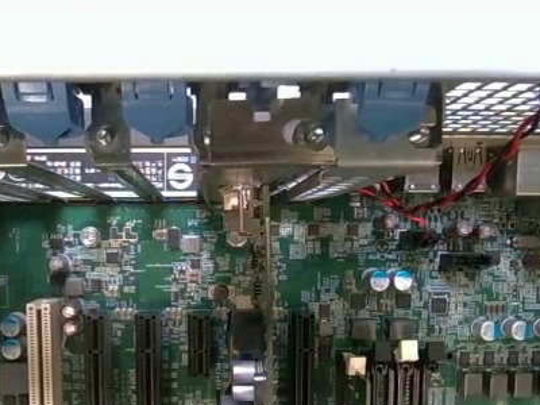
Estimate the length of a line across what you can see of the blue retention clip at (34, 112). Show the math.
Physical size ~ 1.3 cm
Opposite edges: (6, 112), (83, 112)
Size in pixels = 83 - 6 = 77 px
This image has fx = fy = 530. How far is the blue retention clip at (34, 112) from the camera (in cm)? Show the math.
Depth = focal length * physical size / size in pixels = 530 * 1.3 / 77 = 8.9 cm
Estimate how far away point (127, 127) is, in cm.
10.0
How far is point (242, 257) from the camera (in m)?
0.21
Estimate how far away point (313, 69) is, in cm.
6.1
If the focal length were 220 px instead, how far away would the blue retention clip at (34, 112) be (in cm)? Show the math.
Depth = focal length * physical size / size in pixels = 220 * 1.3 / 77 = 3.7 cm
